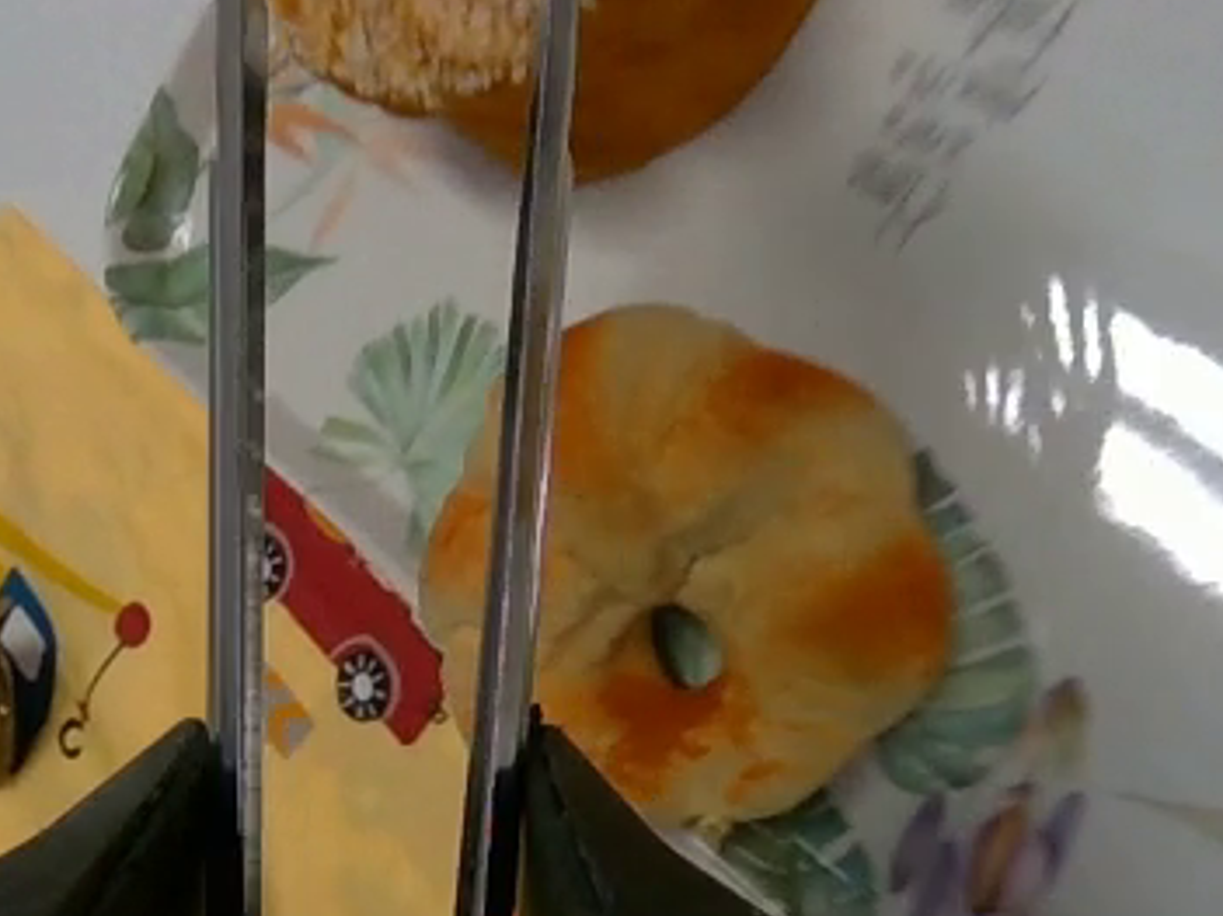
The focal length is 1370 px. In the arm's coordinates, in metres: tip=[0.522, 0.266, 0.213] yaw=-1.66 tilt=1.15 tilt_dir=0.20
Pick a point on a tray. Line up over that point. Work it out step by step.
Tray: at (1127, 196)
Spot straight below the gripper: (797, 797)
Offset right in the image ≈ 0.069 m
Offset up in the image ≈ 0.115 m
Image right, in the arm's axes = (cos(yaw), sin(yaw)) = (cos(-1.66), sin(-1.66)) = (-0.089, -0.996)
Image up, in the arm's axes = (-sin(yaw), cos(yaw)) = (0.996, -0.089)
Move = offset right × image right + offset up × image up = 0.069 × (-0.089, -0.996) + 0.115 × (0.996, -0.089) = (0.108, -0.079) m
Target = tip + move = (0.522, 0.266) + (0.108, -0.079) = (0.630, 0.187) m
Length of the move = √(0.108² + (-0.079)²) = 0.134 m
Lined up already (within 0.02 m)? 0.134 ≥ 0.02, so no
